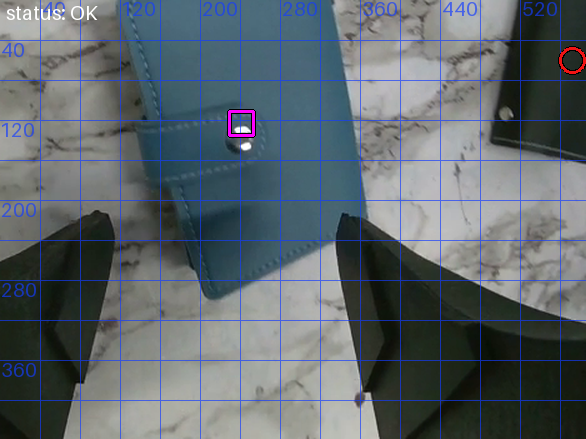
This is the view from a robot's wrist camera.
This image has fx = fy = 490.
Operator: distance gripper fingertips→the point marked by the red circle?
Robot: approx. 7.9 inches
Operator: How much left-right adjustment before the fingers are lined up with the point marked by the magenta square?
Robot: 0.2 inches right
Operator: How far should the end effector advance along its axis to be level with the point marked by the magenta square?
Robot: approx. 1.3 inches
